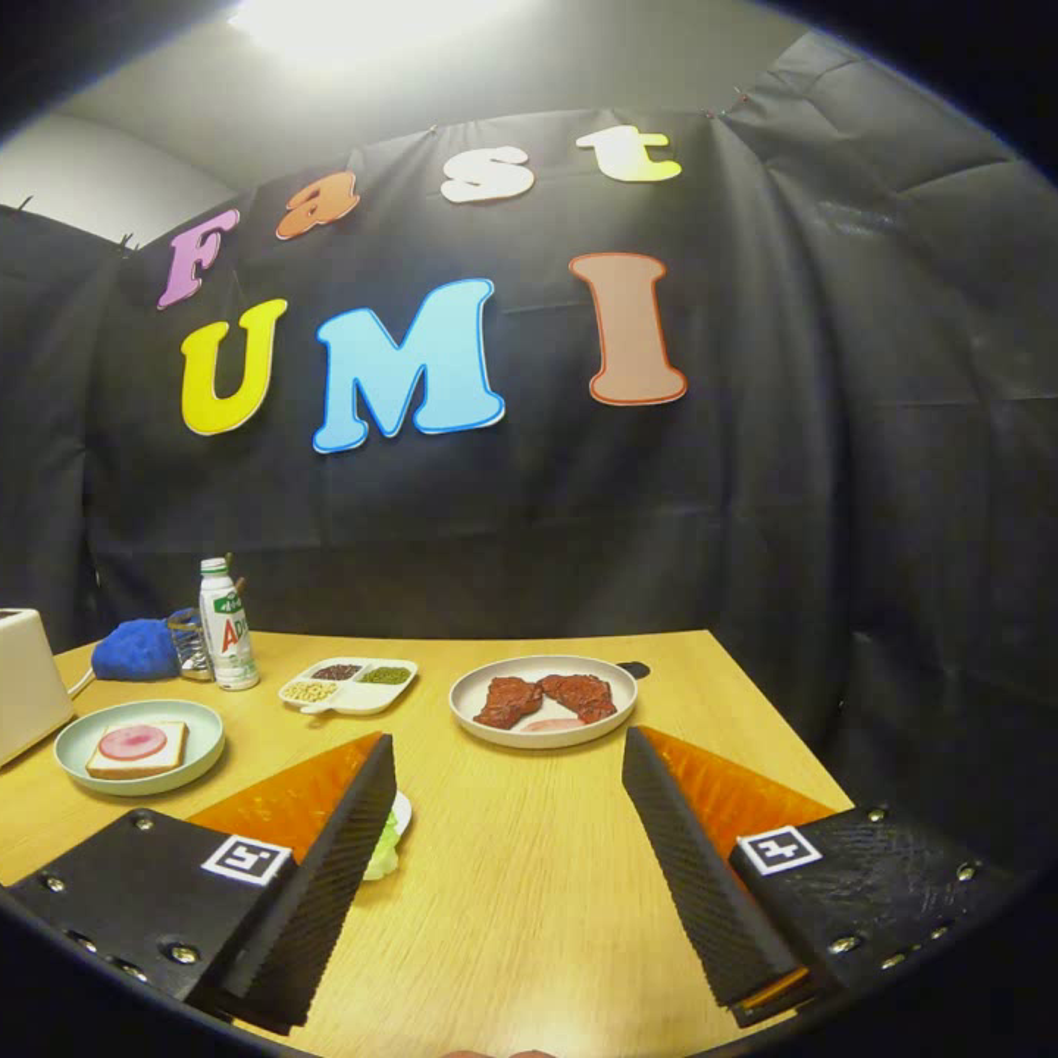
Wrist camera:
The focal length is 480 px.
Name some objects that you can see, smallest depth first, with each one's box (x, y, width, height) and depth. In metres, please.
pink ham slice: [98, 724, 70, 36], 0.323 m
brown meat slice: [539, 674, 77, 50], 0.466 m
brown meat slice: [473, 676, 71, 54], 0.474 m
white plate: [450, 655, 188, 94], 0.509 m
white plate: [278, 657, 141, 59], 0.522 m
white bottle: [198, 557, 61, 134], 0.552 m
blue cloth: [91, 619, 88, 63], 0.553 m
blue letter: [313, 278, 191, 176], 0.707 m
yellow letter: [181, 298, 106, 137], 0.833 m

